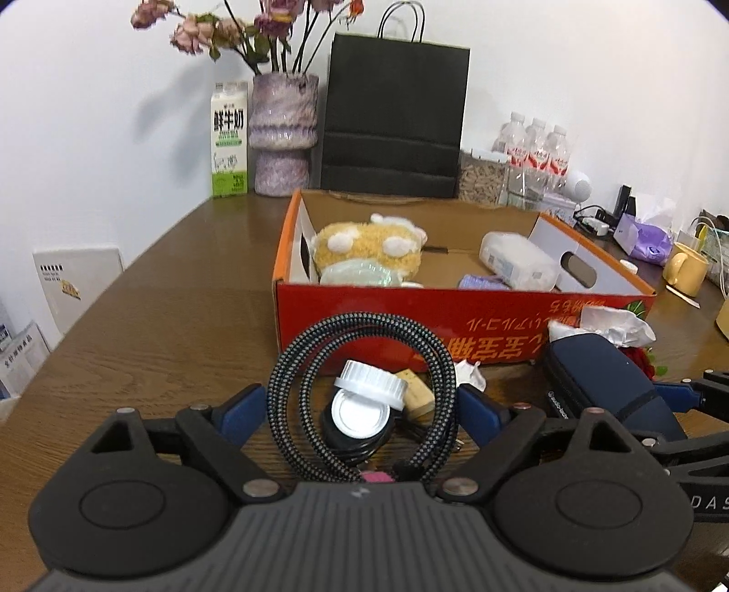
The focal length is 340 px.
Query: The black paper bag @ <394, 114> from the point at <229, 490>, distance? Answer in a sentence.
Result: From the black paper bag @ <394, 114> to the point at <229, 490> it is 62.9cm.
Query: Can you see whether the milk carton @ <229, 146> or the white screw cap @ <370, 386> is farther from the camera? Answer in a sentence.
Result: Measured from the camera, the farther of the milk carton @ <229, 146> and the white screw cap @ <370, 386> is the milk carton.
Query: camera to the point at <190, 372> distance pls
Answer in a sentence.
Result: The point at <190, 372> appears at a camera distance of 21.7cm.
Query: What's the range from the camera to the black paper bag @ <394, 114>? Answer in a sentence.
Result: Relative to the camera, the black paper bag @ <394, 114> sits at a depth of 55.0cm.
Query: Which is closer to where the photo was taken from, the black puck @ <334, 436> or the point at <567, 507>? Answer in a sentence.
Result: Looking at the black puck @ <334, 436> and the point at <567, 507>, the camera sits closer to the point at <567, 507>.
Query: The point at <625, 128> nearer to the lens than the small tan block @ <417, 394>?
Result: No
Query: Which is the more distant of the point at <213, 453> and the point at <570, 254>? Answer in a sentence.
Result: Measured from the camera, the farther of the point at <213, 453> and the point at <570, 254> is the point at <570, 254>.
